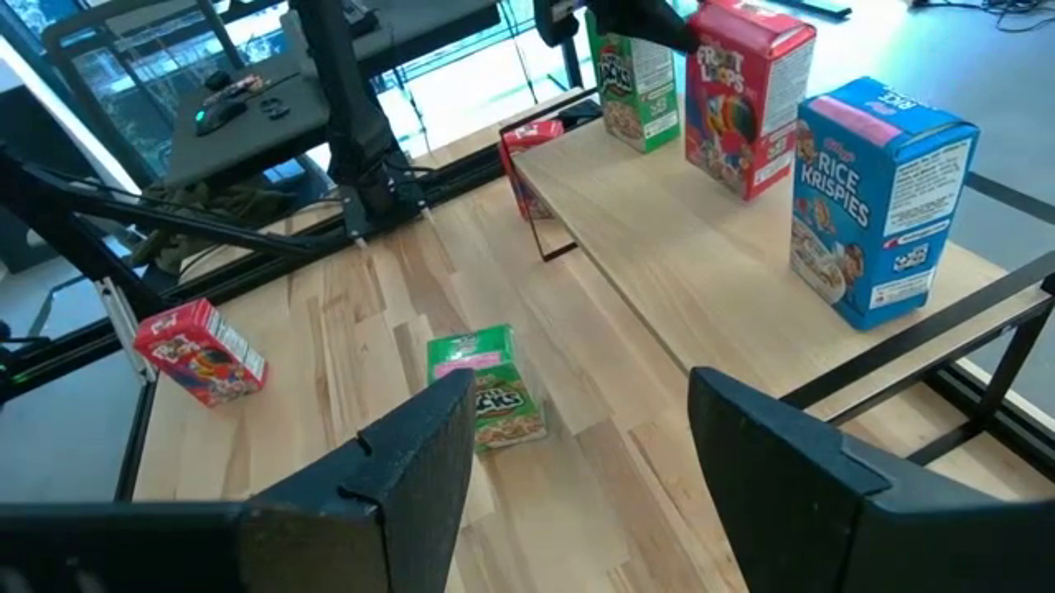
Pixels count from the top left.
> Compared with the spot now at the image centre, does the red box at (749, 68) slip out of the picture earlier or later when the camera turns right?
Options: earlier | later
later
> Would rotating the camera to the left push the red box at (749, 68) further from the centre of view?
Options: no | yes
yes
